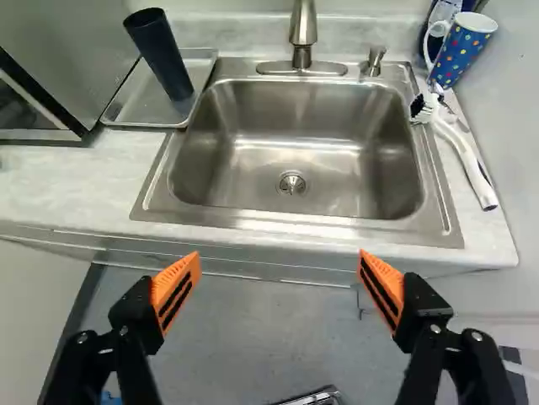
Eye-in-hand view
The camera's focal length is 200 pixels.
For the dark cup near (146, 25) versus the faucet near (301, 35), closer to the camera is the faucet.
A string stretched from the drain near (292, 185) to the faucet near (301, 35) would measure 398mm.
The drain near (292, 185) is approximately 93mm in width.
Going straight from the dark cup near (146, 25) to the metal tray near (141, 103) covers 210mm.
